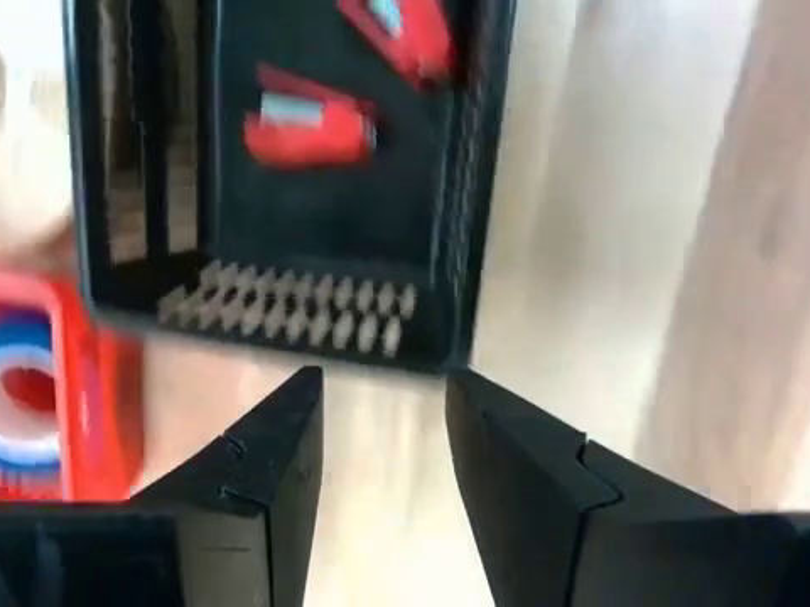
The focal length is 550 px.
Q: Bucketing x into two bins where bin 0 is the right half, which does the part of the red basket @ (90, 440) fall in, column 1 or column 0?
A: column 1
Q: From which side should air be blown at the red basket @ (90, 440) to move it away from the photo's middle, right or left?
A: right
